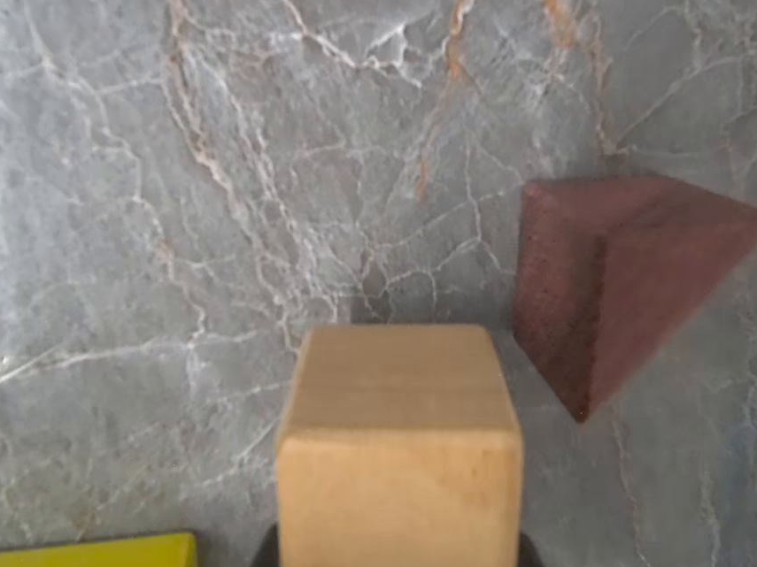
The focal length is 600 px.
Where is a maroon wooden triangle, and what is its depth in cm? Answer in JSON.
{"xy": [622, 286], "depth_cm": 8.6}
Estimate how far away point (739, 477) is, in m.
0.140
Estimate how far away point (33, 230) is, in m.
0.097
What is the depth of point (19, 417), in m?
0.104
